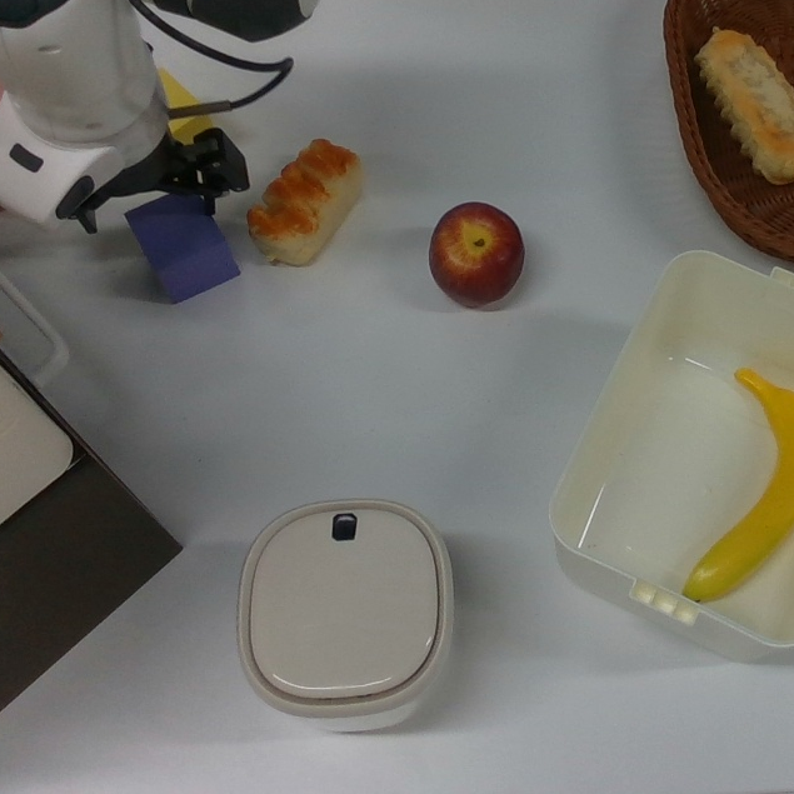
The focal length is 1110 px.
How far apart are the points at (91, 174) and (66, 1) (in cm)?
14.9
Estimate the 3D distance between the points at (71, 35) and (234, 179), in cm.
26.4
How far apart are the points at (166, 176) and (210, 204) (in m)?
0.063
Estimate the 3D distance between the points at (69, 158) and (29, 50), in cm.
11.3
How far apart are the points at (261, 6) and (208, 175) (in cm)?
24.5
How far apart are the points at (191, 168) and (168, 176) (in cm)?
2.7
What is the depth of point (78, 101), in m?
0.631
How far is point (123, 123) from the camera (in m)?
0.676
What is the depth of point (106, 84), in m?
0.628
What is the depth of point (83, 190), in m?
0.700
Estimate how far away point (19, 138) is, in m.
0.683
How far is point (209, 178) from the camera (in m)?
0.855
